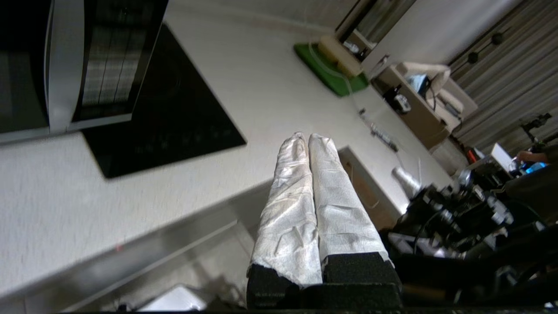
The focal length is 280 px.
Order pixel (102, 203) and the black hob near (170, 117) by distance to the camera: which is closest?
pixel (102, 203)

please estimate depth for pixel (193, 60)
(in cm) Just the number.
74.8

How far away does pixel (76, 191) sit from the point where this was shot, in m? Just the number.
0.407

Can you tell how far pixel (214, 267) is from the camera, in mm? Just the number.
1264

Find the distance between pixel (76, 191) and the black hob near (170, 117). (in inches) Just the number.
9.0

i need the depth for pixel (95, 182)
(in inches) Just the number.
16.8

